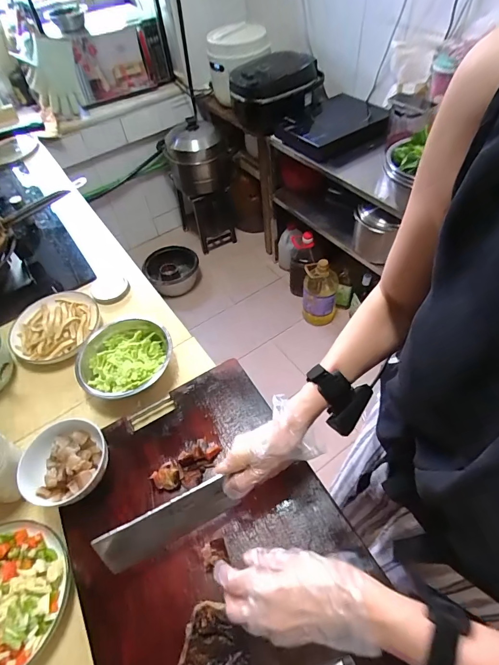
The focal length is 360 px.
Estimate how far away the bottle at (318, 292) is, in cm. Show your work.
Edges: (322, 258), (317, 326)
Actual span ≈ 30.0 cm
Apparent span = √((322 − 317)² + (326 − 258)²) = 68 px
Depth = focal length × actual span / apparent span = 360 × 30.0 / 68 = 158.8 cm
